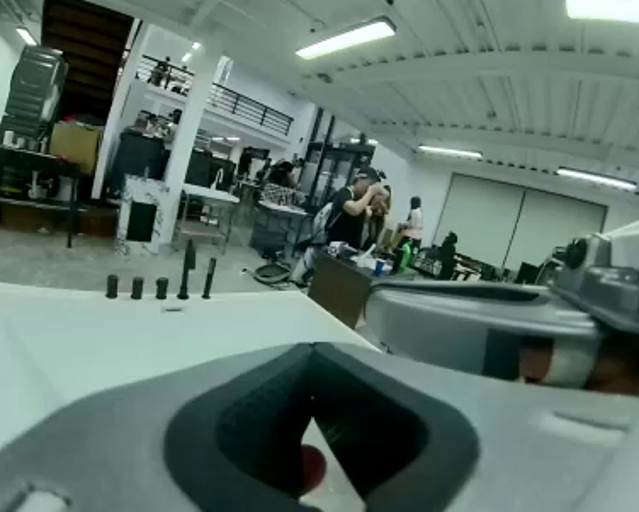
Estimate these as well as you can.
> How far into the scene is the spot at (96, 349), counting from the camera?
31.8 inches
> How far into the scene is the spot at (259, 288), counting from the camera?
111.9 inches
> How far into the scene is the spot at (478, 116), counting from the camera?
120.3 inches
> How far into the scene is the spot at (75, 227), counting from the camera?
88.1 inches
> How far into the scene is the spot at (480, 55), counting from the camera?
68.2 inches
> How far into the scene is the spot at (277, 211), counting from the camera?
153.9 inches
